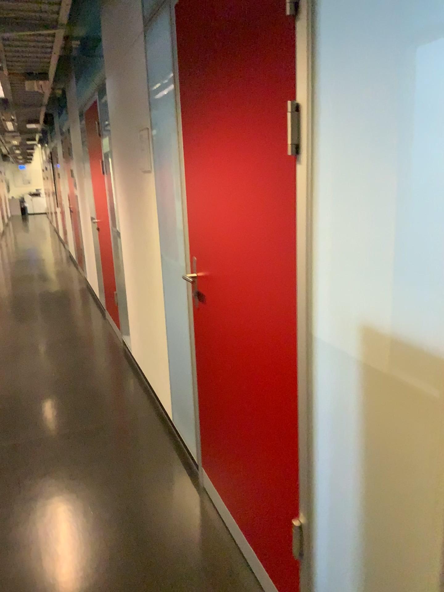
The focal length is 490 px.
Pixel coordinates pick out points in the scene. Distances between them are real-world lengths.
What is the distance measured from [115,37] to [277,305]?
2347 mm

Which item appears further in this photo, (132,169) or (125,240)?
(125,240)

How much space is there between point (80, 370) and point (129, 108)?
6.57 ft

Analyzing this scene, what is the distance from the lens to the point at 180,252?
7.73 feet

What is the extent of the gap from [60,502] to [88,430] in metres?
0.66

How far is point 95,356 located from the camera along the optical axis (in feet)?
13.6

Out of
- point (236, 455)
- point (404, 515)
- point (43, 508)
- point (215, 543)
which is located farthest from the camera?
point (43, 508)

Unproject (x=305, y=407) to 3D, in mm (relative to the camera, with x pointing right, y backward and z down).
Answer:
(223, -1300, 311)

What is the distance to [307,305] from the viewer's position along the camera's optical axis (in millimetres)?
1229

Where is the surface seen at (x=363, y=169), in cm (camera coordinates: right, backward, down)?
(28, -96, -24)

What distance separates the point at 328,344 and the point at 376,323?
201mm

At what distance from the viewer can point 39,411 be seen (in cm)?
319

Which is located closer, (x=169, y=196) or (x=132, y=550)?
(x=132, y=550)

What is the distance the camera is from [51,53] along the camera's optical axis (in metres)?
3.40

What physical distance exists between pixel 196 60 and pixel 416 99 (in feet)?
3.73

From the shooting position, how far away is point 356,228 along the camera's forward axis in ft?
3.29

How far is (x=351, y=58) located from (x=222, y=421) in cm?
143

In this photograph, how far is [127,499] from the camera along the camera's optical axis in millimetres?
2293

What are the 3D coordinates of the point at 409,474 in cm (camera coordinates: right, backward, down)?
(36, -94, 35)

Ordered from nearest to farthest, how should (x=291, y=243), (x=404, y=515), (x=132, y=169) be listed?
(x=404, y=515)
(x=291, y=243)
(x=132, y=169)

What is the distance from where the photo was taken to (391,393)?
3.17 feet

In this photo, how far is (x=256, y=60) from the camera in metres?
1.31

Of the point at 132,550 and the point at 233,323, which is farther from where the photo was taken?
the point at 132,550
